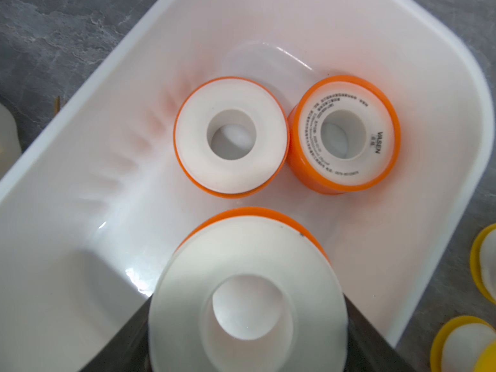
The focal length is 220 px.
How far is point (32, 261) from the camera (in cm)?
10.7
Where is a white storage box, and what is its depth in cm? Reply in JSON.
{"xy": [45, 254], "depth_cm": 11.3}
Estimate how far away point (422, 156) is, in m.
0.125
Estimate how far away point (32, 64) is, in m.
0.159
